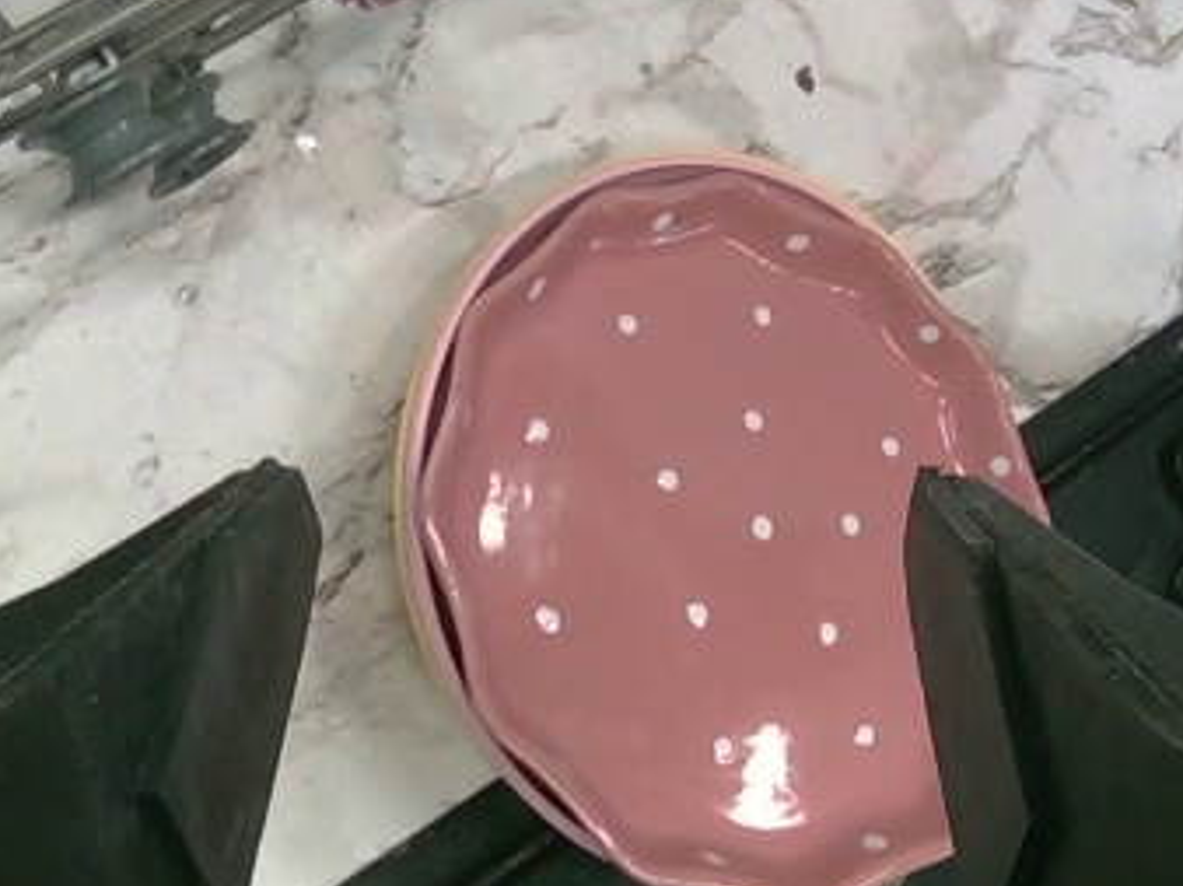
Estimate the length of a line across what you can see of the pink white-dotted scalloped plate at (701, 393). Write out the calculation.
Actual size ≈ 19.7 cm
Opposite edges: (626, 870), (805, 189)
Size in pixels = √((805 − 626)² + (870 − 189)²) = 704 px
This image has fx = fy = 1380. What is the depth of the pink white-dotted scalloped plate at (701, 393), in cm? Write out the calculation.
Depth = focal length × actual size / size in pixels = 1380 × 19.7 / 704 = 38.6 cm
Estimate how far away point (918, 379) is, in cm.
42.7
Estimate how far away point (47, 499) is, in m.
0.321
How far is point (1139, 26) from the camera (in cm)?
55.0
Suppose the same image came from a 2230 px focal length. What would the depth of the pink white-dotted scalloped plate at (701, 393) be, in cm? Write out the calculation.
Depth = focal length × actual size / size in pixels = 2230 × 19.7 / 704 = 62.4 cm
